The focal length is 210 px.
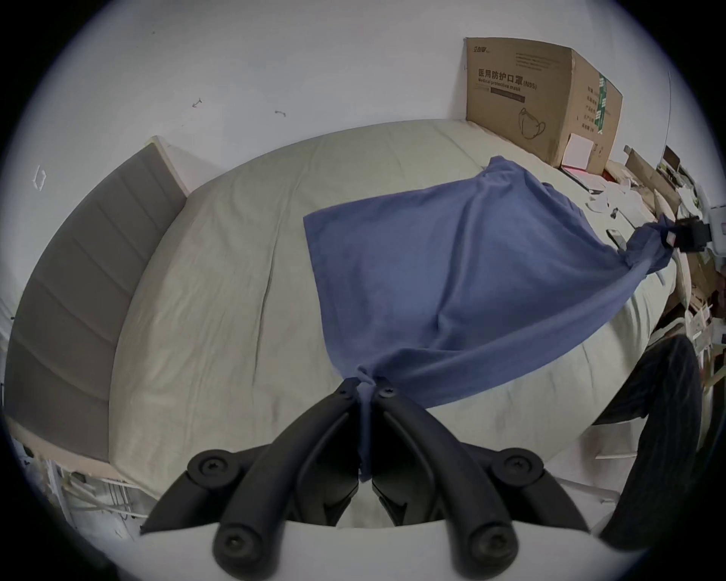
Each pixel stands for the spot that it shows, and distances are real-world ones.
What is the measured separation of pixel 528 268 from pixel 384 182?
13.91 inches

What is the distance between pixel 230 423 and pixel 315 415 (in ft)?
0.793

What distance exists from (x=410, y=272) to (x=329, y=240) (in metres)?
0.154

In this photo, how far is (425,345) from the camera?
9.20 inches

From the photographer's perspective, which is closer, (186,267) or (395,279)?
(395,279)

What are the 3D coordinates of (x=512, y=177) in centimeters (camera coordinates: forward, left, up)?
(37.7, -34.7, 26.5)

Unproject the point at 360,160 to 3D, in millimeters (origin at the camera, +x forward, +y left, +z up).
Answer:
(547, 7, 377)

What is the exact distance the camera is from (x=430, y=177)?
448 mm

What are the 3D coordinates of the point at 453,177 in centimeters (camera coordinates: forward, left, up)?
(44.2, -21.8, 27.5)

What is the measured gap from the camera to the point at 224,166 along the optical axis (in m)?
0.778

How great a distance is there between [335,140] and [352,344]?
81.5cm

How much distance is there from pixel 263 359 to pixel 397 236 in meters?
0.274

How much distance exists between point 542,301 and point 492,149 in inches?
24.79

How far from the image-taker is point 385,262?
1.030 feet

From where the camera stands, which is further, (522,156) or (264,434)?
(522,156)

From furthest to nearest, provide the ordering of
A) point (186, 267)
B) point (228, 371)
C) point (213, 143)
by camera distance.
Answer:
point (213, 143), point (186, 267), point (228, 371)

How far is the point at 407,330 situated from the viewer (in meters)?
0.249

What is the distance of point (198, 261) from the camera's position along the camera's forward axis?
411 mm

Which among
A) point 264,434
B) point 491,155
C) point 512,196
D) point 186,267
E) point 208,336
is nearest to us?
point 264,434

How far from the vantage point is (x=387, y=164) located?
511 millimetres

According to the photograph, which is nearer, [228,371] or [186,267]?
[228,371]

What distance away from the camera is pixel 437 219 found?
35.1cm

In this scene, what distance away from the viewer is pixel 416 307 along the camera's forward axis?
26.5 centimetres
